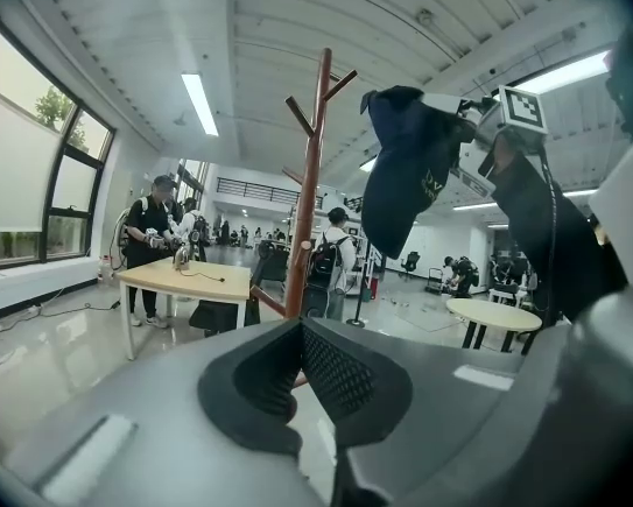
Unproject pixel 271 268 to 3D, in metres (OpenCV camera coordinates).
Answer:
(-0.792, 0.274, 2.996)

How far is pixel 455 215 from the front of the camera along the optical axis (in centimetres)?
464.6

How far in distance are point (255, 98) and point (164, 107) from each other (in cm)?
149.8

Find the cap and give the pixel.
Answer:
(412, 164)

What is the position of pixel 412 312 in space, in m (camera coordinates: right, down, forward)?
(1.898, 1.196, 3.251)

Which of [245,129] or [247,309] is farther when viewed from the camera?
[245,129]

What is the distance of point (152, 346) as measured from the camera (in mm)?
1106

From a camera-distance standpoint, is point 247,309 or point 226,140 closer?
point 247,309

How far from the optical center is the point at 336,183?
4110 mm

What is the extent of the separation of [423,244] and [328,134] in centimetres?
459.2

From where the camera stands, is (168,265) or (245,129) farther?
(245,129)

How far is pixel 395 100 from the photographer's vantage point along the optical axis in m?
0.21

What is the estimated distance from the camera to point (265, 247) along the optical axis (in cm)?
143.9

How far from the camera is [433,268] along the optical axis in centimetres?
499.6

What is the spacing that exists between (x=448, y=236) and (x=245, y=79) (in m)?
6.11

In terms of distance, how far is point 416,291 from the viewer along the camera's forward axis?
4.92 metres

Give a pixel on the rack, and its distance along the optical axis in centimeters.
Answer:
[314,173], 33.6 centimeters

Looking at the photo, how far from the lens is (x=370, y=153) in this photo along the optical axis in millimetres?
2642

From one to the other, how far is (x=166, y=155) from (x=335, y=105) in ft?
11.88
